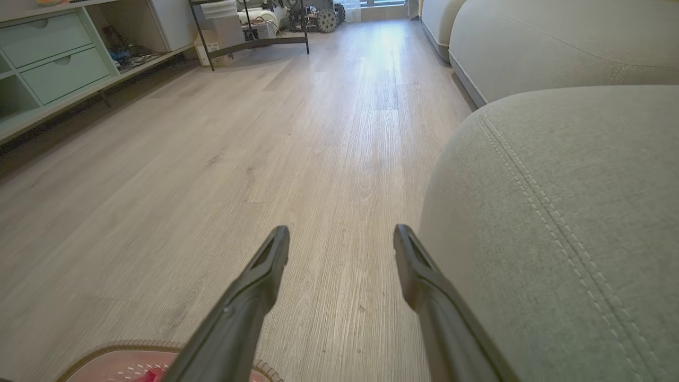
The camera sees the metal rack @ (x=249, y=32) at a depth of 2217 millimeters.
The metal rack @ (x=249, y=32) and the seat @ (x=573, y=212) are 2620 millimeters apart.
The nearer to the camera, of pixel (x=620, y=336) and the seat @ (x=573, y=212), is pixel (x=620, y=336).
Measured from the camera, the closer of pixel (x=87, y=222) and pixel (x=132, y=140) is pixel (x=87, y=222).
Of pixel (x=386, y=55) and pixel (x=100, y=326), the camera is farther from pixel (x=386, y=55).
